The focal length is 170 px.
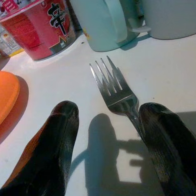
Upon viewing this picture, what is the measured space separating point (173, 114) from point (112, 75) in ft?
0.335

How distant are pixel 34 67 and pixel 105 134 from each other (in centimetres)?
22.2

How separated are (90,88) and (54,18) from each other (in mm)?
156

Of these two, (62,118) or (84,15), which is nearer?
(62,118)

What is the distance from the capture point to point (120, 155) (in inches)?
4.35

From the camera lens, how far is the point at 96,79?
181mm

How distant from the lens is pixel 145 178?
0.312ft

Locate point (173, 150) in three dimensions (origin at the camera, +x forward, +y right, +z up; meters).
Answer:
(0.066, 0.030, -0.021)

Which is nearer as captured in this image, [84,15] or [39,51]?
[84,15]

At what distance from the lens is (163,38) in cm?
19.1

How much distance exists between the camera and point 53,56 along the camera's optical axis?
0.964 feet

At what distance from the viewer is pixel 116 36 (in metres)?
0.201

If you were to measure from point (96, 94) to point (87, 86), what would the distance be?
22mm

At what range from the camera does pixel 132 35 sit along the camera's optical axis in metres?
0.207

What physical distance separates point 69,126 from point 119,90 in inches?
3.10

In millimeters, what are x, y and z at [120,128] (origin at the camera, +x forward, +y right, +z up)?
(125, 17, -23)

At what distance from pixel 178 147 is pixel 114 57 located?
0.519ft

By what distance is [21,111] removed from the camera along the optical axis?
0.641 ft

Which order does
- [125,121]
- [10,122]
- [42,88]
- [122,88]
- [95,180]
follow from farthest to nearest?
[42,88] → [10,122] → [122,88] → [125,121] → [95,180]

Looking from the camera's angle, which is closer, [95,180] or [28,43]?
[95,180]

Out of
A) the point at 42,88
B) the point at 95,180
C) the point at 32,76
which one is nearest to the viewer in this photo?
the point at 95,180

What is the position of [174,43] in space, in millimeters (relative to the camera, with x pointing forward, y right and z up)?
(178, 82, 58)

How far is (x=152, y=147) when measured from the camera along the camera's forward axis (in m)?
0.089
